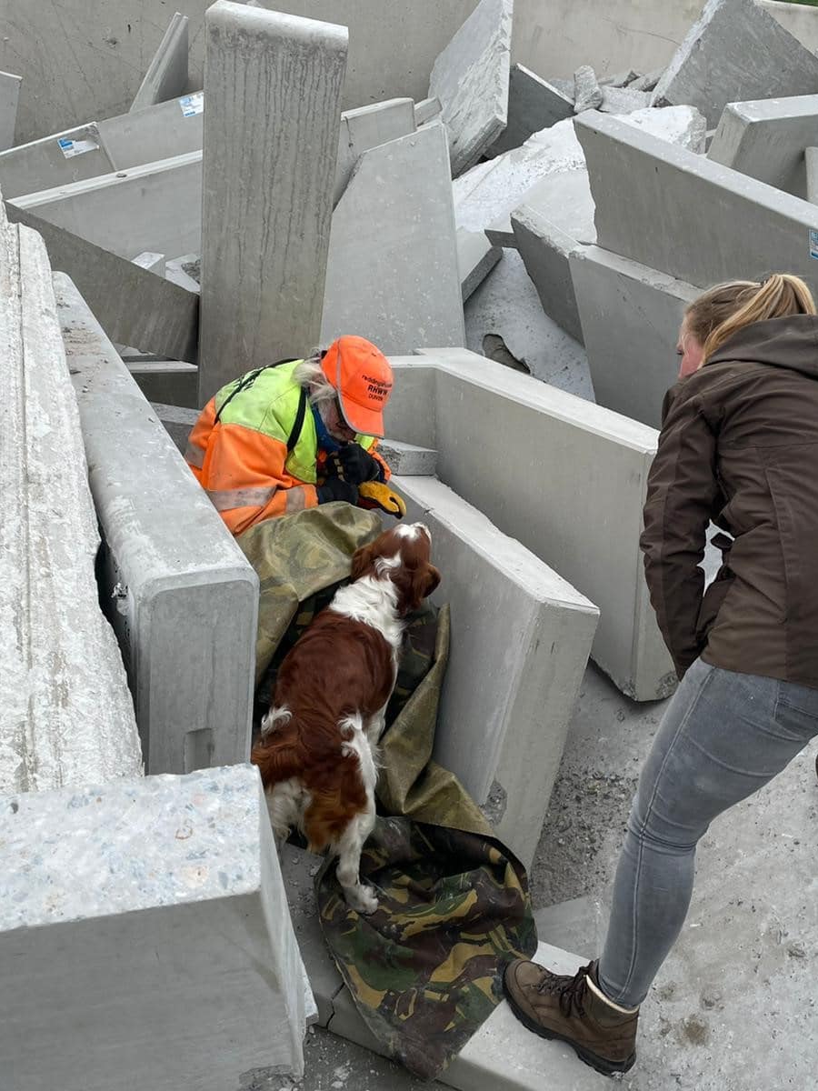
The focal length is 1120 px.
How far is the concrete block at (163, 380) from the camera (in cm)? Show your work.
Endpoints: (125, 364), (198, 371)
True size ≈ 34.8 cm
Size in pixels = √((198 − 125)² + (371 − 364)²) = 73 px
Depth = focal length × true size / size in pixels = 1120 × 34.8 / 73 = 533.9 cm
